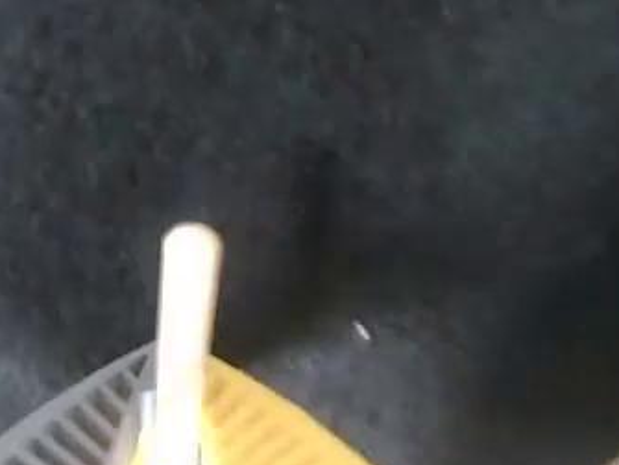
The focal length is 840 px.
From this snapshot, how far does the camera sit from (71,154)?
11.0 centimetres

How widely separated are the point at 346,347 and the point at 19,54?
61mm

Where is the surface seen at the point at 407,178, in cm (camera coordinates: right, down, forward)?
(1.3, -0.7, 11.4)

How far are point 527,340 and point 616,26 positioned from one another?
44mm

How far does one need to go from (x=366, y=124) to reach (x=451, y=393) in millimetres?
44

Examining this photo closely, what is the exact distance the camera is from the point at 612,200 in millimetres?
117

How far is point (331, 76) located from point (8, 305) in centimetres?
5.7

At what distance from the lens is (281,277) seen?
119mm

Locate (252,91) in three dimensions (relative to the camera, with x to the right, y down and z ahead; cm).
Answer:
(-0.7, -1.8, 10.8)

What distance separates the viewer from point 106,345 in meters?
0.12

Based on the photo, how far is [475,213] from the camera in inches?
4.59

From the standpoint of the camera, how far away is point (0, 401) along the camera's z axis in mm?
125

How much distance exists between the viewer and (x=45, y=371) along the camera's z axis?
123 millimetres

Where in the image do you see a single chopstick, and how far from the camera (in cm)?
(187, 274), 11.6 cm

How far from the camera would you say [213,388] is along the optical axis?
0.12m
